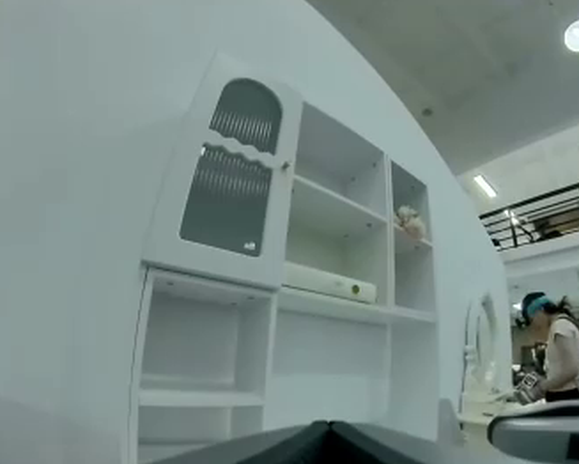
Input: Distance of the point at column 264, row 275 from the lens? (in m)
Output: It's 0.581 meters away.
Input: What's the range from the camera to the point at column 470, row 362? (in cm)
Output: Looks like 129.7 centimeters.
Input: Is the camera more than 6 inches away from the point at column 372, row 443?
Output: no
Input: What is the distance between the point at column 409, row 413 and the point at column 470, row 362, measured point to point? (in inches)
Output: Around 31.3 inches, point to point.
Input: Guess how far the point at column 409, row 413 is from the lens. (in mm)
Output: Maybe 836 millimeters.
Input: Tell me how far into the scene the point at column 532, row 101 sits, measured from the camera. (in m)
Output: Somewhere near 3.762 meters.
